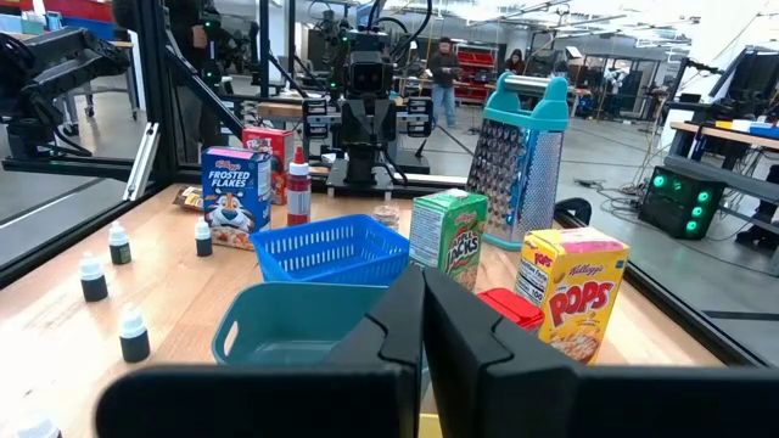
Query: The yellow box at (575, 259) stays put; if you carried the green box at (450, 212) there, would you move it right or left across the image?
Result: right
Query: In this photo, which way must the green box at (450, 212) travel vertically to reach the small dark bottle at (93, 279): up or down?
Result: down
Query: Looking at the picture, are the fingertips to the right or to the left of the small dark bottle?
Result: right
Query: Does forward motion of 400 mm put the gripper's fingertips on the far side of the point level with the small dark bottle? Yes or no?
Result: yes
